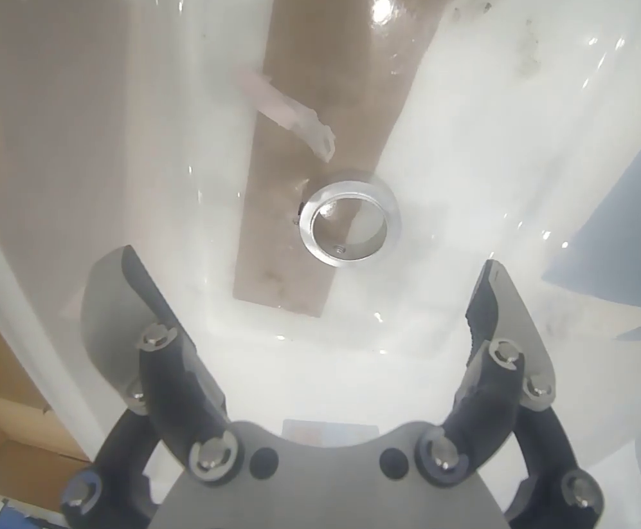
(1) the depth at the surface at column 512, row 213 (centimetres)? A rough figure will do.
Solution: Estimated at 15 cm.
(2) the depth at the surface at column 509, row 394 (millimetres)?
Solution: 72 mm from the camera.
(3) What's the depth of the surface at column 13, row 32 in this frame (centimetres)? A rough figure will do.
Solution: The camera is 11 cm from the surface at column 13, row 32.
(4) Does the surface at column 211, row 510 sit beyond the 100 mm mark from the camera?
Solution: no
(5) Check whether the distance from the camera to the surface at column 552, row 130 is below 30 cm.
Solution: yes
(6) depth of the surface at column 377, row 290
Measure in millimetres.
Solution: Depth: 191 mm.
